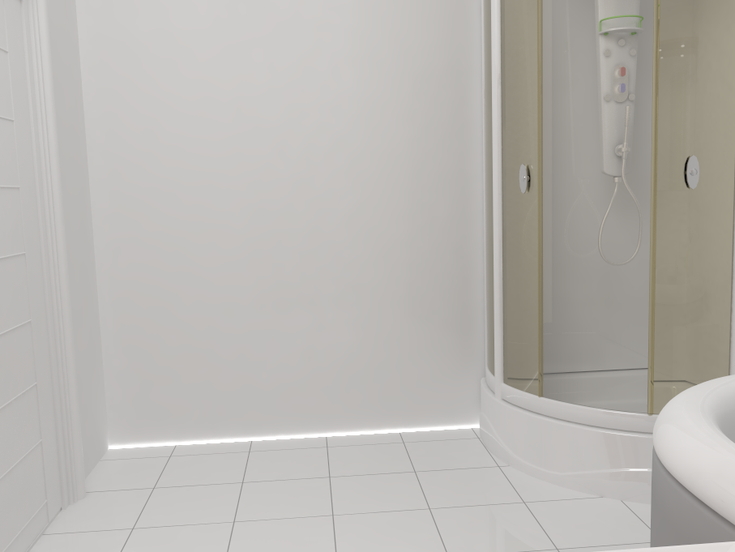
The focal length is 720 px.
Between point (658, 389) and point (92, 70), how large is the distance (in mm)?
2523

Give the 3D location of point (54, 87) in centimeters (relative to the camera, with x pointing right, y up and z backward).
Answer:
(-116, 70, -266)

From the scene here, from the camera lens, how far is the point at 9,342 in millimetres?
2167

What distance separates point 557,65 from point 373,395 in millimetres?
1666

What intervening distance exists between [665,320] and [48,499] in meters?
2.16

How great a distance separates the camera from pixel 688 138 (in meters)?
2.32

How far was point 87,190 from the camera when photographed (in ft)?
9.90

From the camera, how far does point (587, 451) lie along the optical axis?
2.54 meters

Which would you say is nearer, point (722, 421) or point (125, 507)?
point (722, 421)

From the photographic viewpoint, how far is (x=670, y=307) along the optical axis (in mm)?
2394

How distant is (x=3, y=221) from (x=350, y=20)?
1.64m

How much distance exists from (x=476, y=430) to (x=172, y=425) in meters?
1.36

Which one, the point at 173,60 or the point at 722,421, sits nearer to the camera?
the point at 722,421

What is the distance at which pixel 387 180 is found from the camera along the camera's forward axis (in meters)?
3.15

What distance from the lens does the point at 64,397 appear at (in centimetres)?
256

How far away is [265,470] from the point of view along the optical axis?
2.86m

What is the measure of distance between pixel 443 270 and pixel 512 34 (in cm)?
105

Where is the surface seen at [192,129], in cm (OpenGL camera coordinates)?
(-74, 62, -305)

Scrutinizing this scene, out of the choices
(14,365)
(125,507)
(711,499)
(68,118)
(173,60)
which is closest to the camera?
(711,499)

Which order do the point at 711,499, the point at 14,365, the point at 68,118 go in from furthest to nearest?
the point at 68,118 → the point at 14,365 → the point at 711,499

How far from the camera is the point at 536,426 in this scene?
2690 mm

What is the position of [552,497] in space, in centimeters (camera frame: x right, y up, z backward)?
(65, -78, -253)

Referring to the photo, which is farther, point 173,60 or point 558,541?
point 173,60
